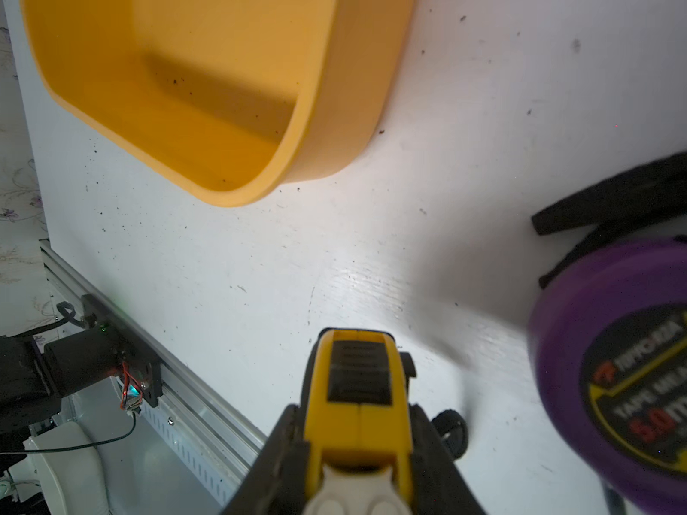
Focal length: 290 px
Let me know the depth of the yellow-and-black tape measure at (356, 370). approx. 8.7 centimetres
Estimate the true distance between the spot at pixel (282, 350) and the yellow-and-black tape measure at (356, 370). approx. 13.6 centimetres
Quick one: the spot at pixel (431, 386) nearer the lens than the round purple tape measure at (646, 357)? no
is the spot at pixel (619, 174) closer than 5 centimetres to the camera no
